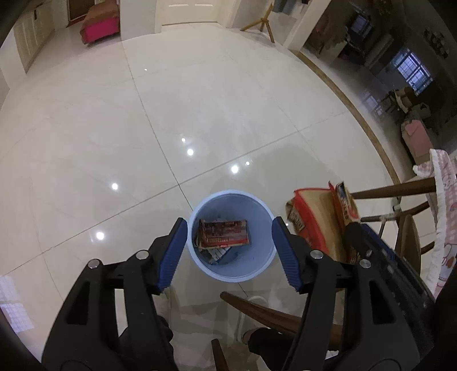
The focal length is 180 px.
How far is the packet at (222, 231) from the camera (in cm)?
58.7
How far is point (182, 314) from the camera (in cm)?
49.0
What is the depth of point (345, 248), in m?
0.120
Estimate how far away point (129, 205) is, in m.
0.598
